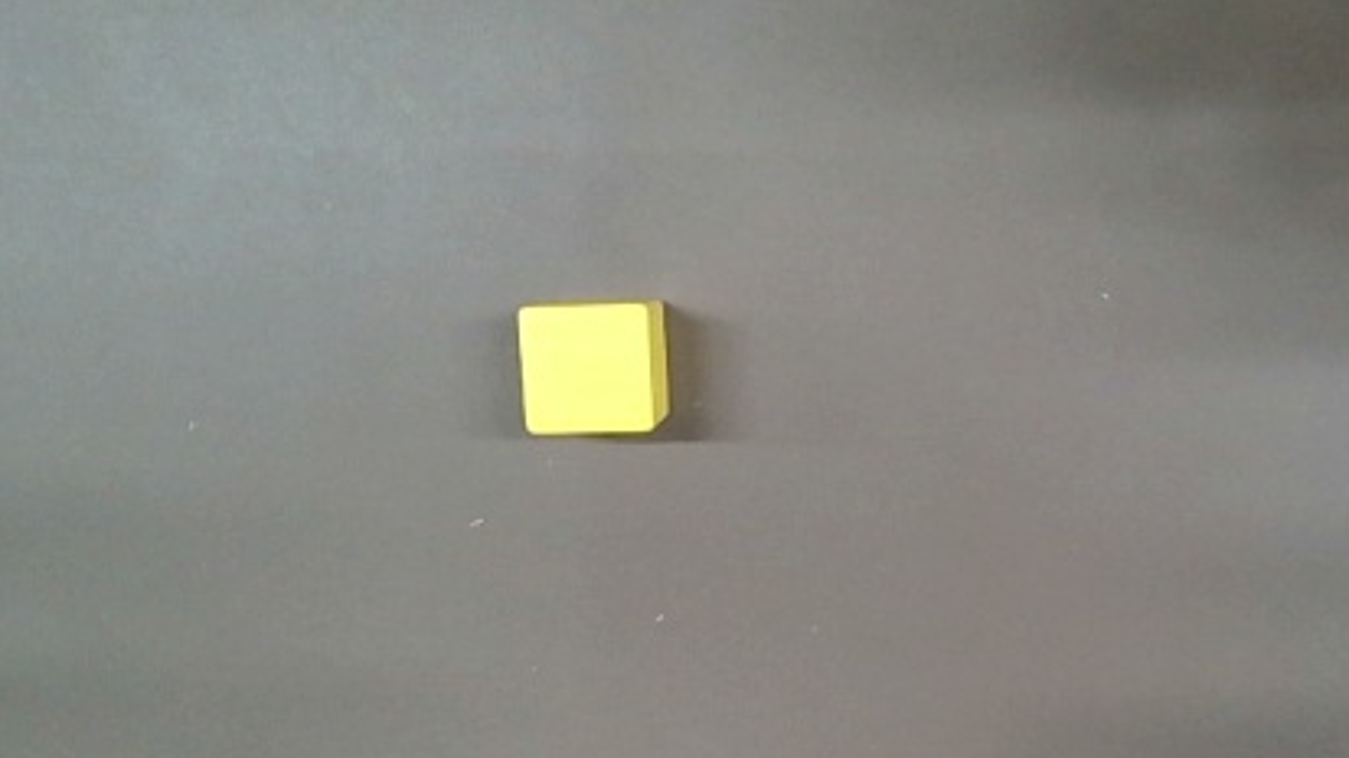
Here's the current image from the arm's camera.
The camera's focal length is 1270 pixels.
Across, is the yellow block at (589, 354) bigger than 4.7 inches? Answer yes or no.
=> No
